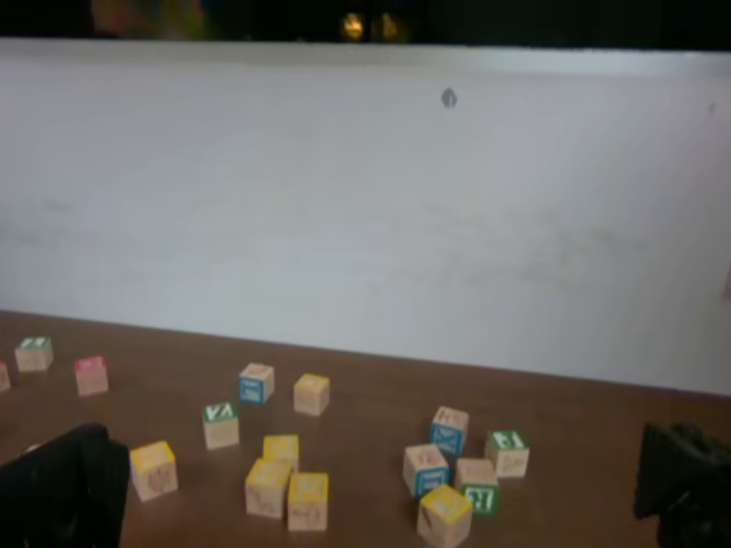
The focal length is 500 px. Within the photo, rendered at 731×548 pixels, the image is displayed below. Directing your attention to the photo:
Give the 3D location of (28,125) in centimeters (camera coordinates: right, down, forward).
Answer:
(-46.2, -20.3, 66.2)

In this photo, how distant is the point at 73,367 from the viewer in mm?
604

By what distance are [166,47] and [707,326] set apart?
744mm

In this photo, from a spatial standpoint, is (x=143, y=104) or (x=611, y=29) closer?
(x=611, y=29)

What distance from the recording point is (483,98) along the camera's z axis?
1.852 feet

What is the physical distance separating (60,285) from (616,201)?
772 mm

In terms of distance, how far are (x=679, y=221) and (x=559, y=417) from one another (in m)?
0.26

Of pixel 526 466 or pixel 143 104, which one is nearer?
pixel 526 466

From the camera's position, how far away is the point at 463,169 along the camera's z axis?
591 mm

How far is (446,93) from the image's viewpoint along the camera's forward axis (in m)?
0.57

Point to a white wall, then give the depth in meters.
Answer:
[361,198], 0.622 meters

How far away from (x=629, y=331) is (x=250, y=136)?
53.4cm

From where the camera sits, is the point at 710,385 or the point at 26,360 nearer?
the point at 26,360

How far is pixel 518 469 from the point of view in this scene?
0.46m

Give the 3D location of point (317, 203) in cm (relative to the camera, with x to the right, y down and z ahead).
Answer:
(-6.1, -9.0, 63.2)

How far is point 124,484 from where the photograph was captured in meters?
0.09

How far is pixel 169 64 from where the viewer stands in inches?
23.93

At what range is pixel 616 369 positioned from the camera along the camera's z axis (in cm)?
63.7
